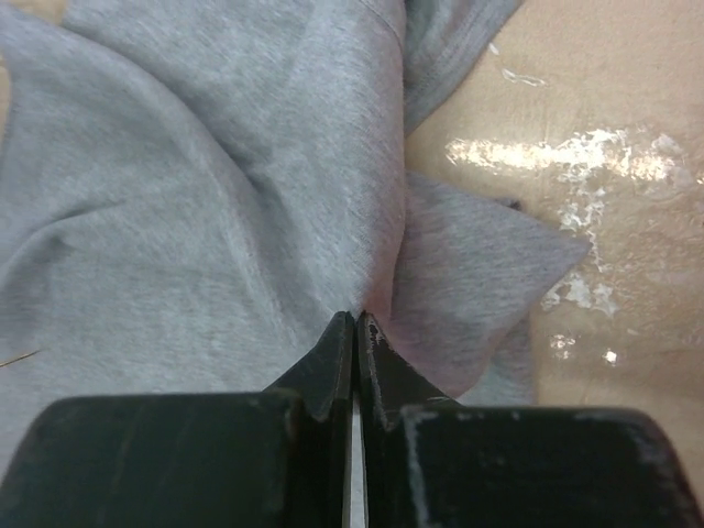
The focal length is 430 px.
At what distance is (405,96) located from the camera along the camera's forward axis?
7.21 inches

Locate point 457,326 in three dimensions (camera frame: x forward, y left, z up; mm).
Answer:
(174, -39, -22)

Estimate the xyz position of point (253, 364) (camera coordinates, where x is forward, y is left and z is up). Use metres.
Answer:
(0.230, 0.057, -0.050)

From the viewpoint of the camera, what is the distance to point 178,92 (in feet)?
0.713

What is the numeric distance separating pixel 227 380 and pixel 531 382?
155mm

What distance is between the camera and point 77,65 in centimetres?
21.3

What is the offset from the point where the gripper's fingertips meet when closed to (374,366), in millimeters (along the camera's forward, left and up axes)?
(-55, -4, -3)

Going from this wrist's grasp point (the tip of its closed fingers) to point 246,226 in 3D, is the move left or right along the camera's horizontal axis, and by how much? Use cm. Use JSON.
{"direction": "left", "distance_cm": 4.7}

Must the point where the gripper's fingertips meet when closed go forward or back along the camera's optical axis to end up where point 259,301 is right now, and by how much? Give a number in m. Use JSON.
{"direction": "forward", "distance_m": 0.037}

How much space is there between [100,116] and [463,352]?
22.2 cm

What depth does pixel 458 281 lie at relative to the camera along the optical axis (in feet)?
0.570

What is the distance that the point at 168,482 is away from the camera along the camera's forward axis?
3.0 cm

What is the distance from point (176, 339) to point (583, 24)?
0.800 feet

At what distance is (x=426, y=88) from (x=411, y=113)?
0.012 meters

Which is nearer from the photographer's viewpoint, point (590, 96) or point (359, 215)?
point (359, 215)

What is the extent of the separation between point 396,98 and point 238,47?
100mm

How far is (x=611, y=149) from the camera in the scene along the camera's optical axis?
170mm

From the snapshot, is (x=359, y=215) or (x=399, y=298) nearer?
(x=359, y=215)

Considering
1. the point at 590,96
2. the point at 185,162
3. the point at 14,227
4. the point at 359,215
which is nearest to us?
the point at 359,215

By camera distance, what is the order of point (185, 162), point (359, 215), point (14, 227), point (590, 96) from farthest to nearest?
1. point (14, 227)
2. point (185, 162)
3. point (590, 96)
4. point (359, 215)

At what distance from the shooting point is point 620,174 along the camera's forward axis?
0.170m

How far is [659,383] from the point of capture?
0.178 meters

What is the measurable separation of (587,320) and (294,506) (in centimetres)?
17.6

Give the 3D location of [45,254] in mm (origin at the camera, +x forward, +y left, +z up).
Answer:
(256, 189, 10)

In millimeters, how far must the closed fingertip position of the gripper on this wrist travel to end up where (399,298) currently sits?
38

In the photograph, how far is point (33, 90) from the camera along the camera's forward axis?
0.242 meters

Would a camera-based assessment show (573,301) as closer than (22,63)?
Yes
